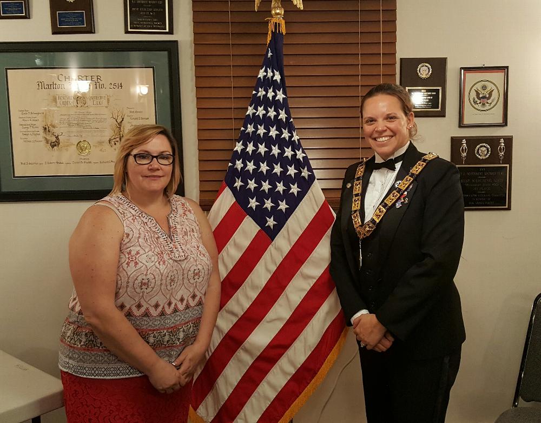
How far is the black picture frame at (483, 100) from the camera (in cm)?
193.1
